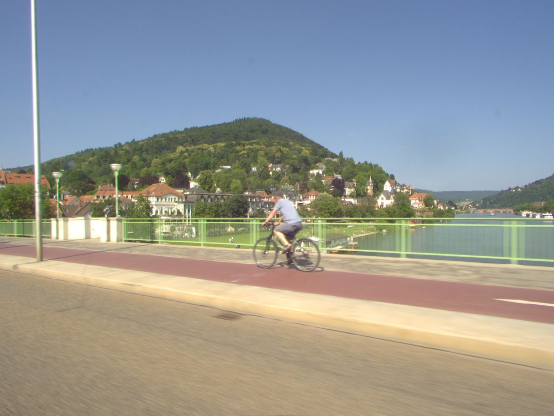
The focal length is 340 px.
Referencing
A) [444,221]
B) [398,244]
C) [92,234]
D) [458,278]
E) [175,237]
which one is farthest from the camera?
[92,234]

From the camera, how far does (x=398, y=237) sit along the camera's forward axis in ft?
30.1

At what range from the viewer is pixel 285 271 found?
301 inches

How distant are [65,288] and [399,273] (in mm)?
7129

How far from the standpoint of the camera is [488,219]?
801 cm

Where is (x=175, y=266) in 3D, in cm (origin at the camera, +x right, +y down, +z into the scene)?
(-258, 141, 861)

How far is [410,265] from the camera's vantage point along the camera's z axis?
8.08m

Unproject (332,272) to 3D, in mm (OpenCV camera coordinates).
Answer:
(1216, 1355, 7432)

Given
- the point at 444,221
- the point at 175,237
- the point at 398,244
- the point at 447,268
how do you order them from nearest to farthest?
the point at 447,268, the point at 444,221, the point at 398,244, the point at 175,237

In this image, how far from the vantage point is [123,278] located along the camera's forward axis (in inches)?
286

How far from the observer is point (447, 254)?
27.8 feet

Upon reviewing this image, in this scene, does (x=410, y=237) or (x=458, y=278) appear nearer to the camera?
(x=458, y=278)

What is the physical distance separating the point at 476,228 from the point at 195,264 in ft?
23.3

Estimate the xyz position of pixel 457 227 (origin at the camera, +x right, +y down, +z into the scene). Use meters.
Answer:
(4.49, 0.47, 8.36)

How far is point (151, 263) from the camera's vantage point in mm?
9189

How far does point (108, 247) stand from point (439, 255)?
1185 cm

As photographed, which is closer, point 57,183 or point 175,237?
point 175,237

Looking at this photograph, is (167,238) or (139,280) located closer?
(139,280)

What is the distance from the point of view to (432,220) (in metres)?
8.72

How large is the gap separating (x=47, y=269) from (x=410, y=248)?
9474 millimetres

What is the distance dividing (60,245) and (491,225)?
1590 centimetres

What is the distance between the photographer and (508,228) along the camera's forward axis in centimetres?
781

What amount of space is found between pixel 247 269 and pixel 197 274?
117 centimetres
